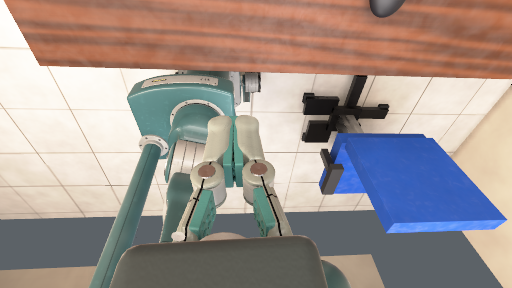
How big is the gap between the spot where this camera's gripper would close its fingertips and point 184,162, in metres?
0.454

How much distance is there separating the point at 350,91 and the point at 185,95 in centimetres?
127.2

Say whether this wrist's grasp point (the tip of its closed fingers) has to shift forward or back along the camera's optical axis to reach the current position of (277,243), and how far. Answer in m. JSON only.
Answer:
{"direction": "back", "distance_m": 0.081}

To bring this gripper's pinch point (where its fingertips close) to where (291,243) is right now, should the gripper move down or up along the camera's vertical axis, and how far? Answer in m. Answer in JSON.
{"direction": "down", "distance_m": 0.017}

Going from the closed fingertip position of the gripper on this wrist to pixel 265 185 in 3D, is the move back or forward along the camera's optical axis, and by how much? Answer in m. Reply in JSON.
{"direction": "back", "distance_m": 0.029}

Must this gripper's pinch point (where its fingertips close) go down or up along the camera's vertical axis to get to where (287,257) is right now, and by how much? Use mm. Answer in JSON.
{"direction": "down", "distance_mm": 19}

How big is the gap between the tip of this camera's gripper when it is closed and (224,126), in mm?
10

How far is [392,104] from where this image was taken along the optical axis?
177.2cm

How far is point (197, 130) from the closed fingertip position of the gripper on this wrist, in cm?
53.0

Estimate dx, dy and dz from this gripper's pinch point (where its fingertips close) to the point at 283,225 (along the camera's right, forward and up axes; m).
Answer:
(0.020, -0.040, -0.028)

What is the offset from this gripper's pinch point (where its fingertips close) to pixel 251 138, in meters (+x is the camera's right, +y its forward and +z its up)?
(0.009, -0.011, 0.001)

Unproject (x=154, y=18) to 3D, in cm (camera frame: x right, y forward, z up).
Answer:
(-23.5, 56.7, 29.0)

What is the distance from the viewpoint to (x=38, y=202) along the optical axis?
2246mm

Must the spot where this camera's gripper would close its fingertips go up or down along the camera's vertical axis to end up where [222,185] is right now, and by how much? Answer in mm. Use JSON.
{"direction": "down", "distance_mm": 18}

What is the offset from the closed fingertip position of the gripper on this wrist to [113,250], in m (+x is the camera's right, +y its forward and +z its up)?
(-0.283, 0.386, -0.221)

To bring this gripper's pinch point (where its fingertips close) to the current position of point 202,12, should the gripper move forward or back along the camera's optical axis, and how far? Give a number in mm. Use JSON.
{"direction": "forward", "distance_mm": 446}

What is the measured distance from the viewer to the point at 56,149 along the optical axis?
1.840m

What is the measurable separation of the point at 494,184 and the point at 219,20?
2.332m

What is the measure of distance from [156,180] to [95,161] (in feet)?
1.595

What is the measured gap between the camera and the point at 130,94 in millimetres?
661
